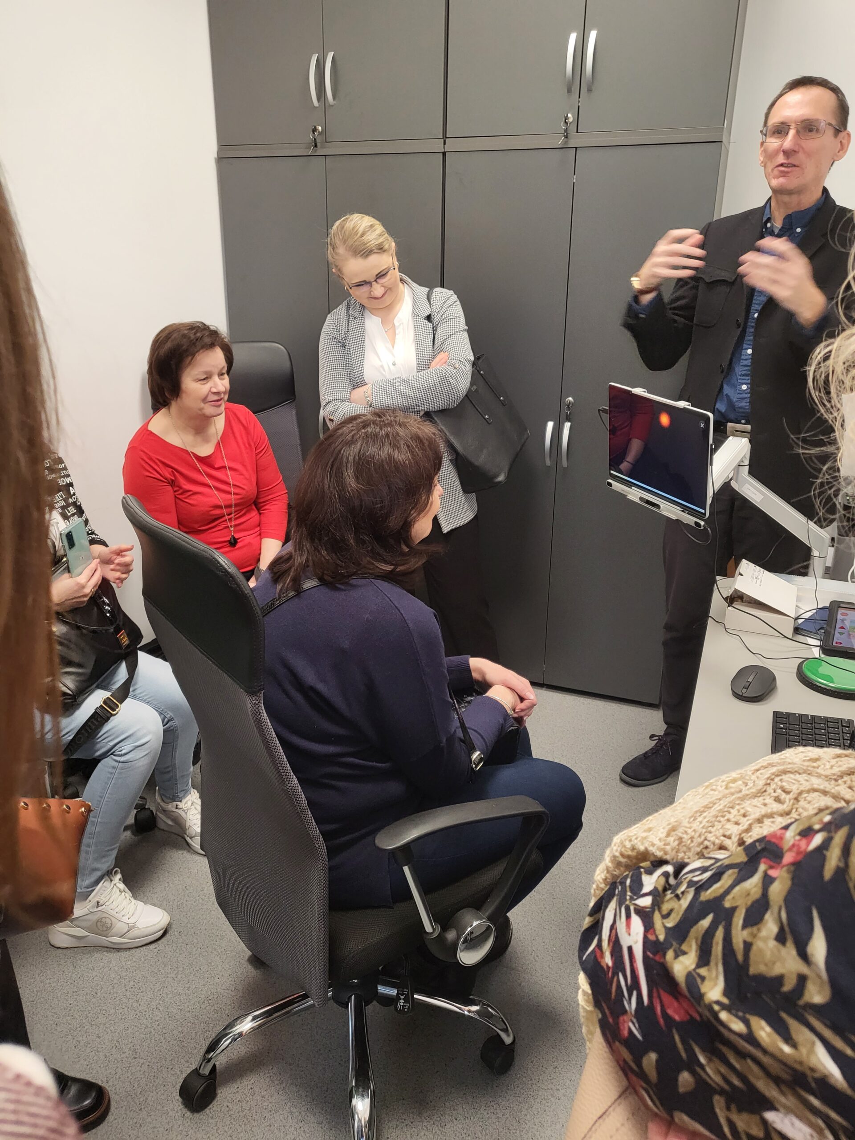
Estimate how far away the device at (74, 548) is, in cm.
182.0
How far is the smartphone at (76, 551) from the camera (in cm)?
182.0
